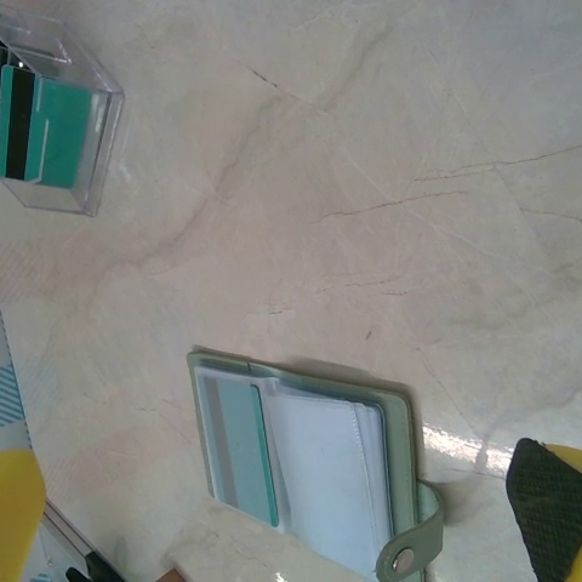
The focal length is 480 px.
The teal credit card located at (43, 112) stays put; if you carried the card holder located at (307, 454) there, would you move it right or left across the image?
left
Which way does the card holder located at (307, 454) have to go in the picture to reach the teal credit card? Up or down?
up
